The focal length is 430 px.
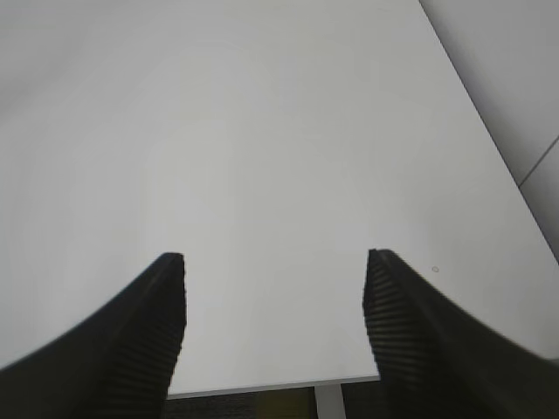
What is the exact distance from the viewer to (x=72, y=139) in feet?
1.650

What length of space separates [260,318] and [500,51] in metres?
0.437

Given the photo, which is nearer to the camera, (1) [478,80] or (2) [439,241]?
(2) [439,241]

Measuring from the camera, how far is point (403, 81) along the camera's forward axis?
0.602m

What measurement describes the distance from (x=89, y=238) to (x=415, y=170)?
0.362 meters

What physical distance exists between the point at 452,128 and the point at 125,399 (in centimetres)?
54.6

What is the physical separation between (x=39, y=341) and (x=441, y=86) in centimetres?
55.8

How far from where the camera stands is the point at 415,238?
0.449 meters

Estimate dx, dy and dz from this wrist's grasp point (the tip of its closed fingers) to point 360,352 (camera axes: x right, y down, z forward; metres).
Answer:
(0.069, 0.112, 0.253)

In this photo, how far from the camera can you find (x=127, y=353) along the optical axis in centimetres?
7.7

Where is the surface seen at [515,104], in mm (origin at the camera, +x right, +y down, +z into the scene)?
(281, -108, 520)

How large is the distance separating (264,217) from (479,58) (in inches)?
14.75

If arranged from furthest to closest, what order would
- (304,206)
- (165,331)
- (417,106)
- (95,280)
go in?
(417,106) > (304,206) > (95,280) > (165,331)

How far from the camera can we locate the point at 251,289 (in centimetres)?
40.2

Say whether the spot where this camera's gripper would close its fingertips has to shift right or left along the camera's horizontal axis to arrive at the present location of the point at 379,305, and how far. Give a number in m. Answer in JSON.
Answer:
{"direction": "right", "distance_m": 0.026}

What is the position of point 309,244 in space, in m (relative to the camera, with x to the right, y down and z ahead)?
(0.028, 0.052, 0.436)

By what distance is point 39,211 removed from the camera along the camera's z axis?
43.6 centimetres

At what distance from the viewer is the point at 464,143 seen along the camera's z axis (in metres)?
0.535

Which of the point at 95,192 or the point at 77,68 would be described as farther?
the point at 77,68

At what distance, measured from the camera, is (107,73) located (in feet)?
1.910

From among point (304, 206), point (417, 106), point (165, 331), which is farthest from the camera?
point (417, 106)

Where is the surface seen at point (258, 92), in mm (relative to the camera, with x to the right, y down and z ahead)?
(-32, -138, 581)

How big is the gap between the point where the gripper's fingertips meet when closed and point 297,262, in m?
0.306

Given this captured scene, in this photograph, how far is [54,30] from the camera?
0.633 m

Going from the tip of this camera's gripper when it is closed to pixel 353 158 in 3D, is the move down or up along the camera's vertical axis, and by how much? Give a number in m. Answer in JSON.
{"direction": "up", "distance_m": 0.068}

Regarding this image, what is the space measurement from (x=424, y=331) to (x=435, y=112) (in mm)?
534

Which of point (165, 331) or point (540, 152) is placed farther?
point (540, 152)
